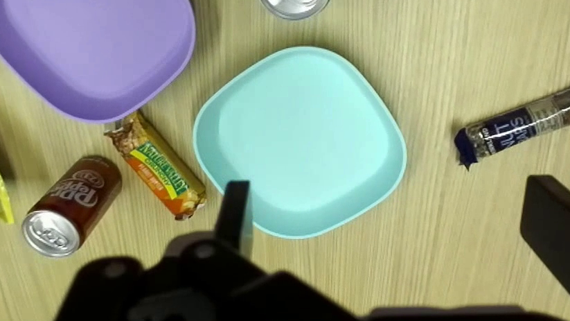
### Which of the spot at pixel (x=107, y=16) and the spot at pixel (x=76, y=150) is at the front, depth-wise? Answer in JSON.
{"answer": "spot at pixel (x=107, y=16)"}

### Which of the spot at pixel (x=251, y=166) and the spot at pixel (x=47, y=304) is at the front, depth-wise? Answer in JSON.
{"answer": "spot at pixel (x=251, y=166)"}

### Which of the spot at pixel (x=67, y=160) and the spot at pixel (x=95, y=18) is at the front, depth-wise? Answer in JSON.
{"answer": "spot at pixel (x=95, y=18)"}

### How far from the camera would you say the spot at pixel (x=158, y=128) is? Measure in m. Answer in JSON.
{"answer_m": 0.525}

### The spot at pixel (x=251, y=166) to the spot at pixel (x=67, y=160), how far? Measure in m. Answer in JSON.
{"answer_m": 0.202}

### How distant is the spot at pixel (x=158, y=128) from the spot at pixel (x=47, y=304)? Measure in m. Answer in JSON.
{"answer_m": 0.307}

